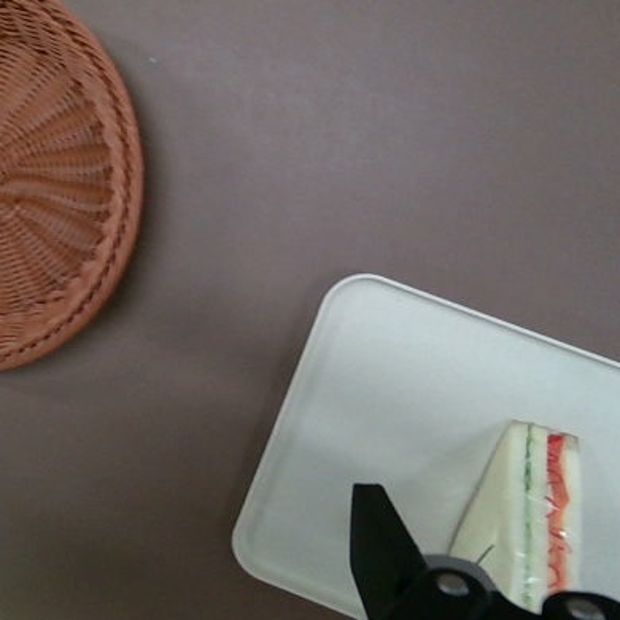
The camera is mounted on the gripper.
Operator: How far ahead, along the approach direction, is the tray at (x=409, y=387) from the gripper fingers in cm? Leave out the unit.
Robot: 29.7
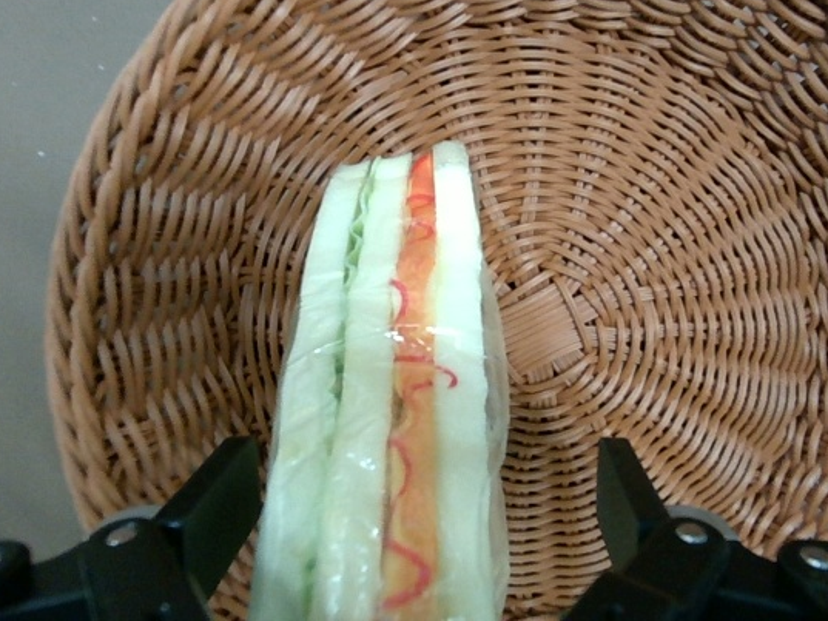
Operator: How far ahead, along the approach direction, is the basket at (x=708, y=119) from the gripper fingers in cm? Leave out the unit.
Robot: 6.8
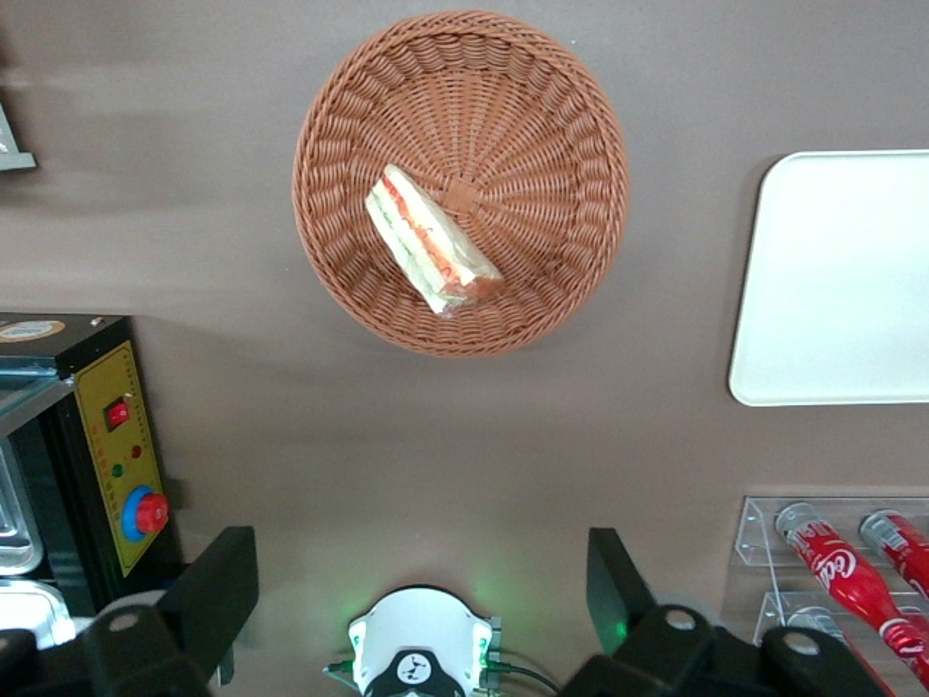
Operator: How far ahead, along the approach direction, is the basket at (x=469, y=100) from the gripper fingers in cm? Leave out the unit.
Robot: 37.8
